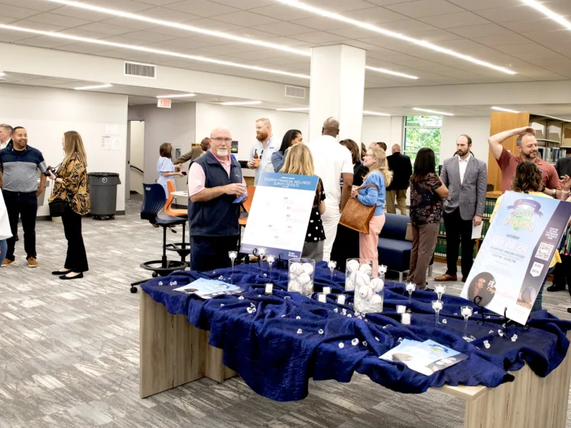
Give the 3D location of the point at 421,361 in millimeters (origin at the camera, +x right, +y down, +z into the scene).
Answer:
(519, 566, 2310)

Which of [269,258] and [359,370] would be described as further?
[269,258]

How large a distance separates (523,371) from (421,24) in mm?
6194

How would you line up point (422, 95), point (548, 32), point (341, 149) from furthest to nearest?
point (422, 95), point (548, 32), point (341, 149)

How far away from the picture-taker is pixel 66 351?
4.42 metres

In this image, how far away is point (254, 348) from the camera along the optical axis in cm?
280

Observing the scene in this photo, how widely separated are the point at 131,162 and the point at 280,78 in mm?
6753

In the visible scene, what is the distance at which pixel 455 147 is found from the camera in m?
19.2

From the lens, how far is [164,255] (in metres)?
7.00

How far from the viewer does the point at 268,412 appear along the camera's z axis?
3.51 metres

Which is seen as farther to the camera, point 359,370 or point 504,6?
point 504,6

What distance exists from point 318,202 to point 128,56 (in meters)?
7.84

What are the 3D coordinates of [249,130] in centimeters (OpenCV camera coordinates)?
(-104, -242, 1732)

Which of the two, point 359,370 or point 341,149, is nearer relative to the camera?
point 359,370

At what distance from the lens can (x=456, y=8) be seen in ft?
22.7

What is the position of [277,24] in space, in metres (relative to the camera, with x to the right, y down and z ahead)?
(-0.10, -2.52, 8.02)

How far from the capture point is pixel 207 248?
4.42 meters

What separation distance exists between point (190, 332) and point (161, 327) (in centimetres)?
26

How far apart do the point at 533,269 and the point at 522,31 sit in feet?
21.1

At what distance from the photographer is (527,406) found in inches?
103

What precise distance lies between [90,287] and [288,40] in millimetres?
4851

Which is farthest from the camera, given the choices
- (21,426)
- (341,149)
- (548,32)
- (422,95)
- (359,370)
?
(422,95)

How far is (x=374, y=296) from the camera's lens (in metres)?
2.90
